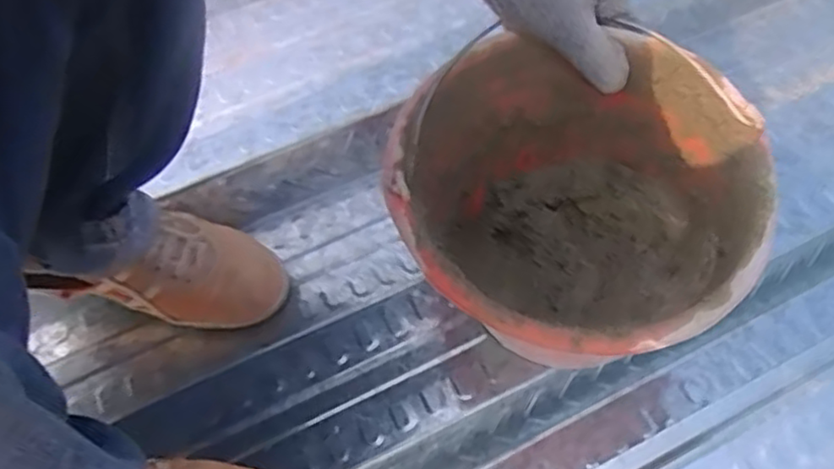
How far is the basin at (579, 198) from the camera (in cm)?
45.8
